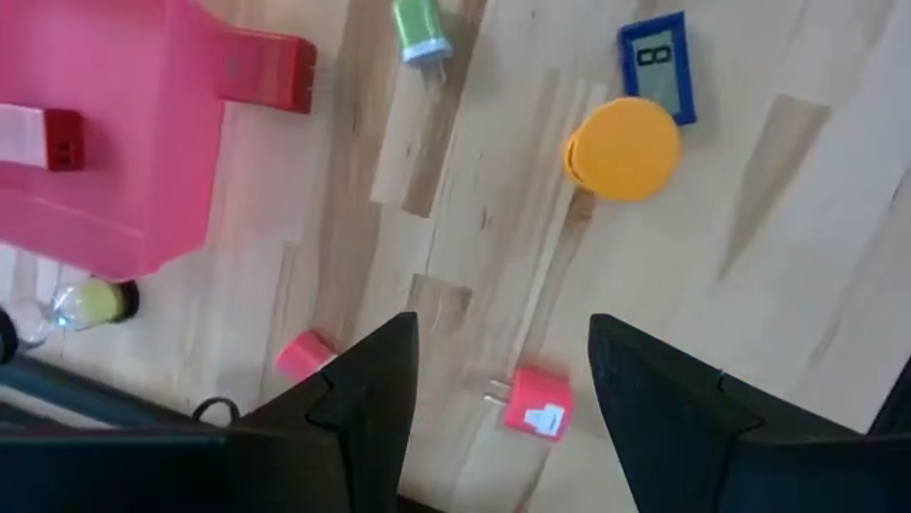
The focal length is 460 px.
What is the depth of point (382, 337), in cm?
9.0
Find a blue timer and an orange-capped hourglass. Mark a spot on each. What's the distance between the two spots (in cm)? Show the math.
Blue timer: at (658, 64), depth ≈ 26.6 cm
Orange-capped hourglass: at (622, 147), depth ≈ 19.8 cm
Offset in the image plane ≈ 7.9 cm
Depth offset = 26.6 - 19.8 = 6.8 cm
Total distance = sqrt(offset in the image plane^2 + depth offset^2) = sqrt(7.9^2 + 6.8^2) = 10.4 cm
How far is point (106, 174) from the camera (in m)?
0.35
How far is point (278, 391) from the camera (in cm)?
36.8
